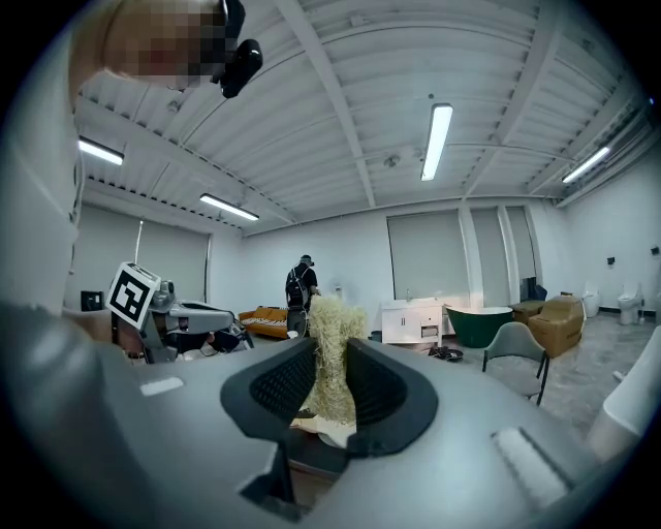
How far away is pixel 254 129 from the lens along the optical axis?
48.81 inches

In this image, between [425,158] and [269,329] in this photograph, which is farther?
[269,329]

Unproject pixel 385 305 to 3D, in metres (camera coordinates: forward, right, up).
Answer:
(2.588, 0.890, -0.755)

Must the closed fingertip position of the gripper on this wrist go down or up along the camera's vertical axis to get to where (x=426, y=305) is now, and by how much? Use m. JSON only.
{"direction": "down", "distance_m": 0.647}

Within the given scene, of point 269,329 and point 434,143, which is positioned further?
point 269,329

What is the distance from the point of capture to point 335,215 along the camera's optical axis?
3.172 m

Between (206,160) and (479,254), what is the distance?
4696 mm

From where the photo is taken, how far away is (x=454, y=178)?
2084 millimetres

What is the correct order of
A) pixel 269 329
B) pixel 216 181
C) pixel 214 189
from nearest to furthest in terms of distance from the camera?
pixel 216 181 → pixel 214 189 → pixel 269 329

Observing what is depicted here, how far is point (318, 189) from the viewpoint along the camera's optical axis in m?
2.562

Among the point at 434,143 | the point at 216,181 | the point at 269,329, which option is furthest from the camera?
the point at 269,329

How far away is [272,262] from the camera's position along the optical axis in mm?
3751

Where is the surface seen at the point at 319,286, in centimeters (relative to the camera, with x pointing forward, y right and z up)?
(330.4, -32.6, -53.0)

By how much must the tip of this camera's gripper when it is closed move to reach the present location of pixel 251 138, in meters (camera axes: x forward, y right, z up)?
(1.244, -0.931, 1.441)

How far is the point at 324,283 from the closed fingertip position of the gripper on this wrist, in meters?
3.202

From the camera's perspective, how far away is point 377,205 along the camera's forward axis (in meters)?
2.868

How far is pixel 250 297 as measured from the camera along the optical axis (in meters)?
3.910

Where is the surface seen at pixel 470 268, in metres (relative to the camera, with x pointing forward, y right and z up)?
(2.388, 2.564, -0.113)

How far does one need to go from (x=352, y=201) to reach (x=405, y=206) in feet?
3.559

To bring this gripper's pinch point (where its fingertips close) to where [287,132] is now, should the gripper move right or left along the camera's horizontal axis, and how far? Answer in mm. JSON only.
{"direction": "left", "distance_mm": 507}

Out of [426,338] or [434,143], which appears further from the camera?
[426,338]

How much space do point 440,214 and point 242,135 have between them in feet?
11.514

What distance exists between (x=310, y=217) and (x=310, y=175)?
125.8 cm

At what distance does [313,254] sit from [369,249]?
1.222 m

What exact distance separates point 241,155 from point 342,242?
2.354 m

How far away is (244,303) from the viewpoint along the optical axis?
396.5 centimetres

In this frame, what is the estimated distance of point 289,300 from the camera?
2080 mm
